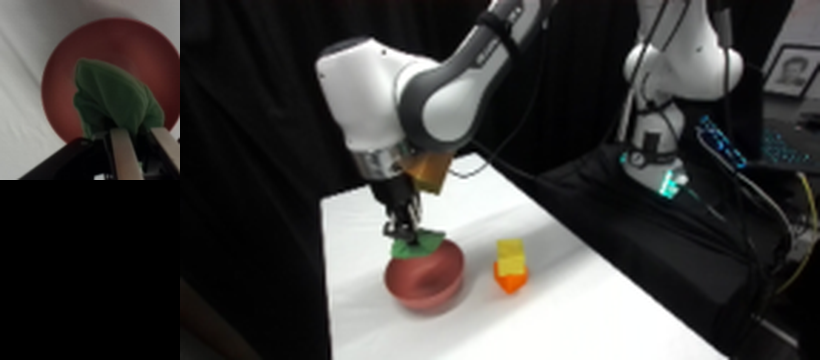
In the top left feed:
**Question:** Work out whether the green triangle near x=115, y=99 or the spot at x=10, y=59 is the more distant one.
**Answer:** The spot at x=10, y=59

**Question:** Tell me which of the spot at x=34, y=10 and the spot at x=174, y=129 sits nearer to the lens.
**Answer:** The spot at x=34, y=10

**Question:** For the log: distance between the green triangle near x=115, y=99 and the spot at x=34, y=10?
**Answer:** 20.1 cm

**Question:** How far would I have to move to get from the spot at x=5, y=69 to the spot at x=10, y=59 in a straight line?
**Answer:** 1.6 cm

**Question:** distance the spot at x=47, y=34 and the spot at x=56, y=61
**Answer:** 6.6 cm

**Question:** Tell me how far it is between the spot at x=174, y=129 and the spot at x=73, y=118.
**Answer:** 16.4 cm

